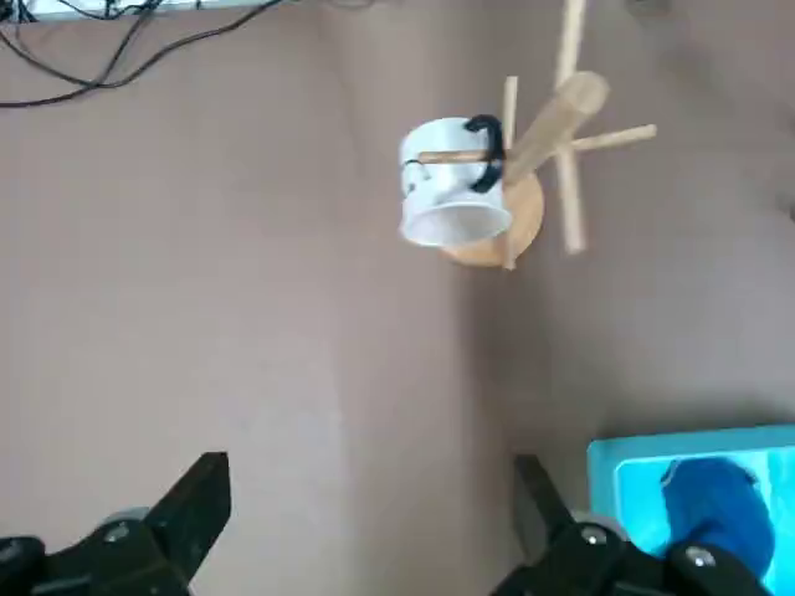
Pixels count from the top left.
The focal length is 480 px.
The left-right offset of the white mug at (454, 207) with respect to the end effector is 0.049 m right.
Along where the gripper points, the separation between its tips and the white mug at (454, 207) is 0.259 m.
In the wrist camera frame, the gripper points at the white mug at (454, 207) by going up.
